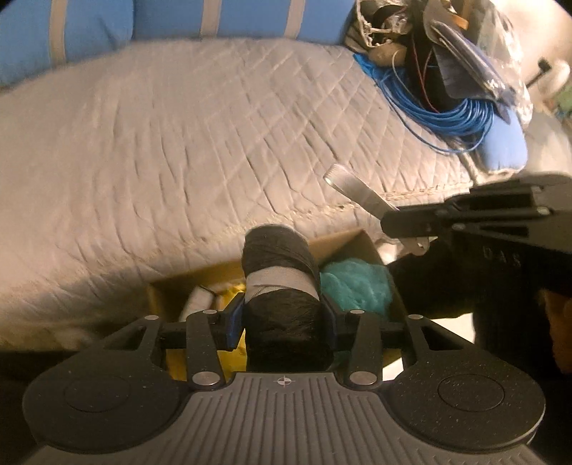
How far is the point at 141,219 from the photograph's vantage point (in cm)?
26.9

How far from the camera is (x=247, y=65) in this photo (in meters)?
0.474

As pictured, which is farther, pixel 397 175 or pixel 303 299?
pixel 397 175

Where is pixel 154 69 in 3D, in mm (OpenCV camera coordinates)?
(-257, -336, 405)

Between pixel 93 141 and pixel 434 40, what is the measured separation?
81.5 centimetres

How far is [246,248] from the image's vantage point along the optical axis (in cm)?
15.9

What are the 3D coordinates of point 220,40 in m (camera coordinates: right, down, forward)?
(-0.155, -0.489, 0.510)

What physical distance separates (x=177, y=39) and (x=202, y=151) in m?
0.423

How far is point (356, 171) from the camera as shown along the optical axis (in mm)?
393

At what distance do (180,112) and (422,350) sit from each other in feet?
1.393

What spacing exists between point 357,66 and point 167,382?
2.569 ft

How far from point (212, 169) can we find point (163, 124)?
12.1cm

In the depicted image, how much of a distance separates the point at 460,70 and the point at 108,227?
0.811 meters

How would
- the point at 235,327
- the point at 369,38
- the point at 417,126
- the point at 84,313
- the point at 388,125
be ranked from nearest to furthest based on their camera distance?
the point at 235,327 < the point at 84,313 < the point at 388,125 < the point at 417,126 < the point at 369,38

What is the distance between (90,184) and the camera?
26.3cm

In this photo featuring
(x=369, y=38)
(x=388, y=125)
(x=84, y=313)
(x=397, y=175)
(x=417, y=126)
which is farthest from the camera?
(x=369, y=38)

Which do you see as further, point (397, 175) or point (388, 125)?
point (388, 125)

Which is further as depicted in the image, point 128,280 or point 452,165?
point 452,165

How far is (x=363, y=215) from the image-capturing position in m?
0.392

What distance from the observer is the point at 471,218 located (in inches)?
4.52

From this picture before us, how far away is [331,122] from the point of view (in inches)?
16.84

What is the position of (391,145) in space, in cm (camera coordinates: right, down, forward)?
(20.6, -17.7, 45.5)

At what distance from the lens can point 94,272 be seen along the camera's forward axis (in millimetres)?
240
